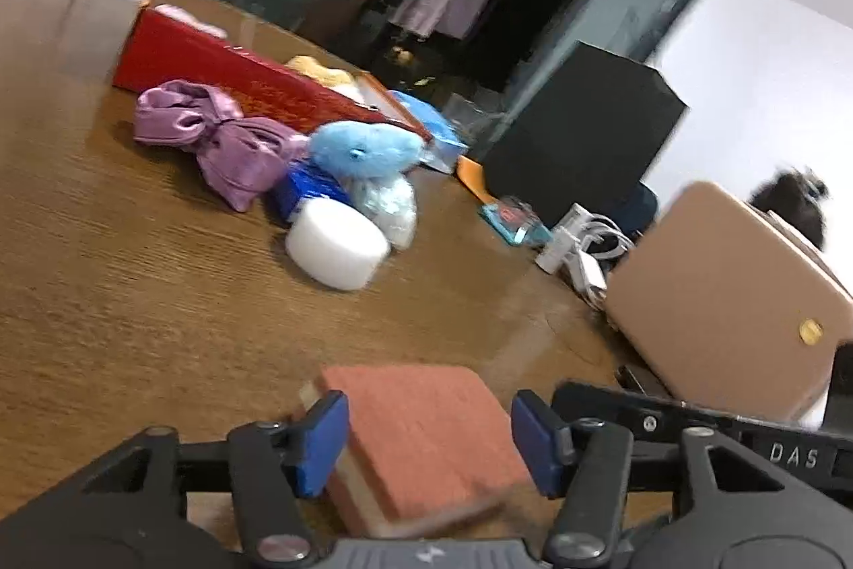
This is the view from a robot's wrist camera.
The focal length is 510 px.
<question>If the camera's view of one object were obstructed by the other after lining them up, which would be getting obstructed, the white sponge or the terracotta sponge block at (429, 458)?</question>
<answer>The white sponge.</answer>
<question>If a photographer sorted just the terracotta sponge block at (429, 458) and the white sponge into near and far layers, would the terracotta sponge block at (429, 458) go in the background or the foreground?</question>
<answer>The foreground.</answer>
